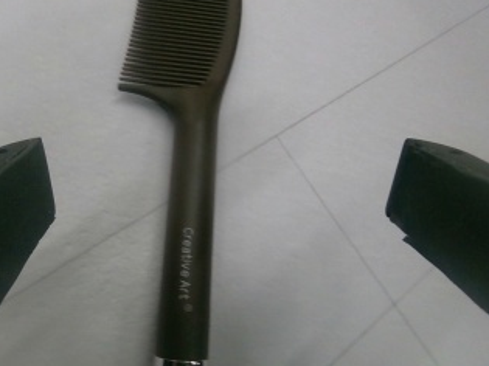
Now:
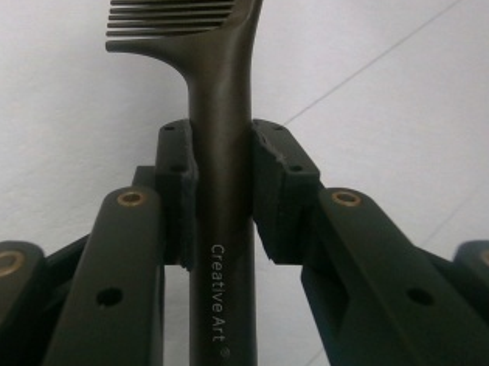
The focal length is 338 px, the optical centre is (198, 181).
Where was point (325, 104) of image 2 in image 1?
[366, 89]
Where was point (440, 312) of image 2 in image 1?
on the gripper
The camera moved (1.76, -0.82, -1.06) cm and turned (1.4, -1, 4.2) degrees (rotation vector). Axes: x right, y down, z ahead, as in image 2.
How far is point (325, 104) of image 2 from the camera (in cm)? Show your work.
Same point in image 1: (366, 89)
Lens distortion: small
Corrected for the turn = (366, 89) rotated by (-1.4, 1, -4.2) degrees = (365, 85)
Shift in x = 365 - 325 = 40 px
Pixels from centre = 365 - 198 = 167 px
Depth = (focal length * move right - pixels from centre * move ahead) / shift = (338 * 1.76 - 167 * (-1.06)) / 40 = (594.88 - (-177.02)) / 40 = 771.9 / 40 = 19.3 cm
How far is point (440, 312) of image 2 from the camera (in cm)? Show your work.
Same point in image 1: it moves with the camera, so can't triangulate
Estimated depth: about 5.0 cm
